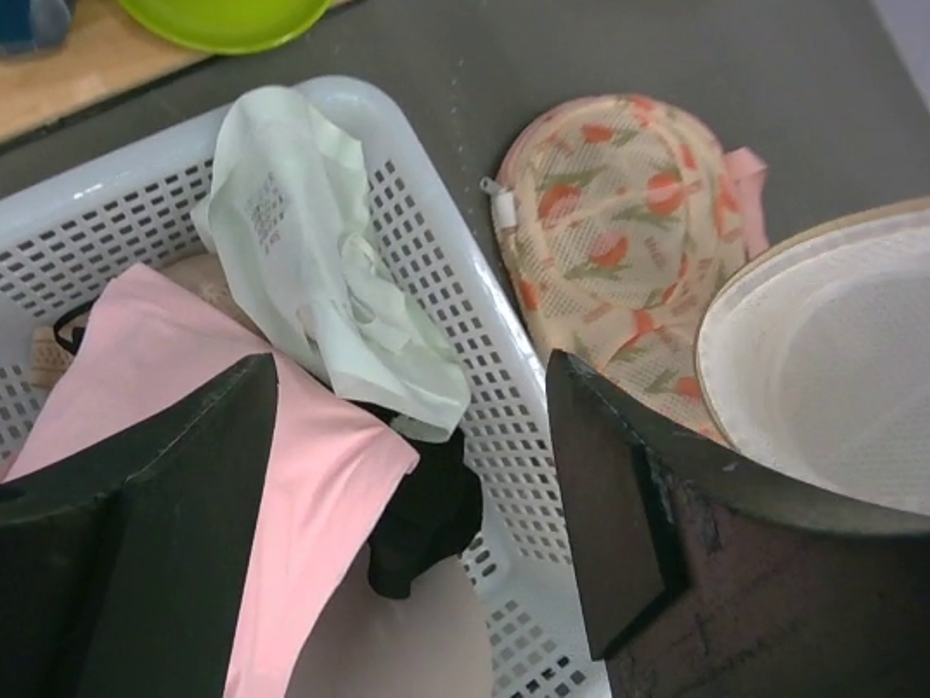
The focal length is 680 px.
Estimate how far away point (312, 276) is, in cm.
28.1
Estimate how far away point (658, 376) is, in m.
0.435
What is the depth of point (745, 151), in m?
0.483
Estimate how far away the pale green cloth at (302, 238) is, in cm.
30.4
